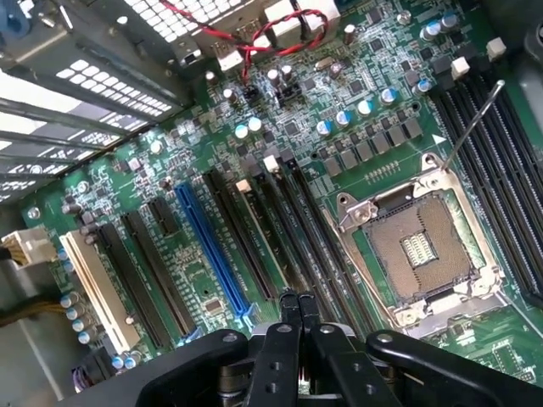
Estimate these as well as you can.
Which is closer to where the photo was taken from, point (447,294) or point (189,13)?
point (189,13)
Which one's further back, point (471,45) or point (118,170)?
point (118,170)
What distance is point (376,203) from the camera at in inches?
8.1 inches
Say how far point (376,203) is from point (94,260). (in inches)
7.3 inches
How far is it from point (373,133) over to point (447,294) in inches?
4.3 inches
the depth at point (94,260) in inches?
8.7 inches
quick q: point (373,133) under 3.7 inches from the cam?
no
